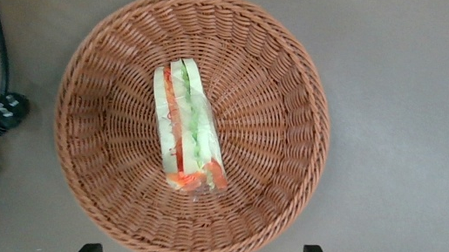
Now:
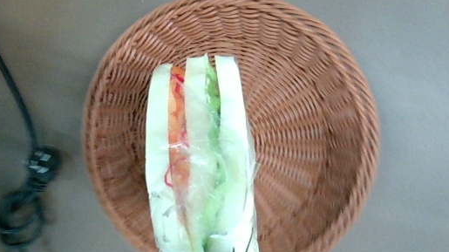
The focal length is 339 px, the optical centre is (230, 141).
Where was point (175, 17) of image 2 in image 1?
[176, 5]
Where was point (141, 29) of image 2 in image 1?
[142, 7]
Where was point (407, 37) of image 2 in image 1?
[369, 78]
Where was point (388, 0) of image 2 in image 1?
[360, 43]
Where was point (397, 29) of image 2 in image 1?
[362, 69]
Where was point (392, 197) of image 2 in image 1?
[327, 214]
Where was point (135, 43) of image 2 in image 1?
[133, 18]
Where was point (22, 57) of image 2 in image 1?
[16, 2]
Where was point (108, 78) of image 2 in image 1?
[99, 42]
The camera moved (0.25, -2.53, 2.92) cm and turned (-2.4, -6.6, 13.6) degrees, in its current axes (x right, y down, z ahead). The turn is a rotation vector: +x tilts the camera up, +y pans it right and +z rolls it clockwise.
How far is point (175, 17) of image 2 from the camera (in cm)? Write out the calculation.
In image 1: (176, 5)
Lens distortion: small
With the camera's turn undone = (176, 5) rotated by (2.4, 6.6, -13.6) degrees = (183, 3)
Disparity in y = 3 - 17 = -14 px
Pixels from centre = 3 - 141 = -138 px
Depth = (focal length * move down - pixels from centre * move ahead) / disparity = (339 * (-2.53) - (-138) * 2.92) / (-14) = (-857.67 - (-402.96)) / (-14) = -454.71 / (-14) = 32.5 cm
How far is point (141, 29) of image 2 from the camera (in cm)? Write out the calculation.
In image 1: (142, 7)
Lens distortion: small
With the camera's turn undone = (142, 7) rotated by (2.4, 6.6, -13.6) degrees = (151, 14)
Disparity in y = 14 - 29 = -15 px
Pixels from centre = 14 - 141 = -127 px
Depth = (focal length * move down - pixels from centre * move ahead) / disparity = (339 * (-2.53) - (-127) * 2.92) / (-15) = (-857.67 - (-370.84)) / (-15) = -486.83 / (-15) = 32.5 cm
